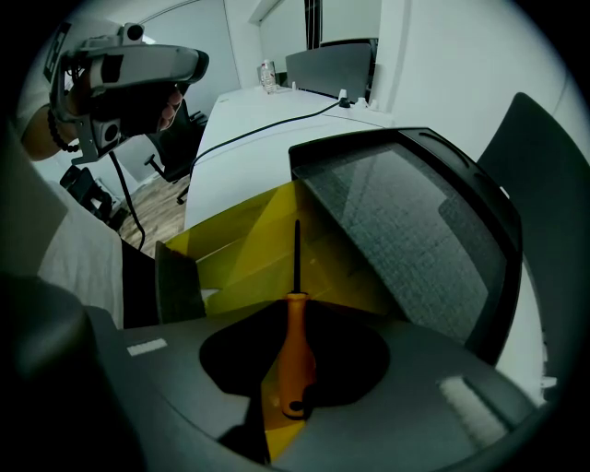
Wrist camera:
| yellow container in view | 1 |
| pixel of the screwdriver | <295, 341> |
| camera proximity the spot at <260, 160> vs the spot at <312, 256> | The spot at <312, 256> |
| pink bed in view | 0 |
| distance from camera to the spot at <336, 290> | 12 cm |
| grey-lined lid position in the image | <406, 230> |
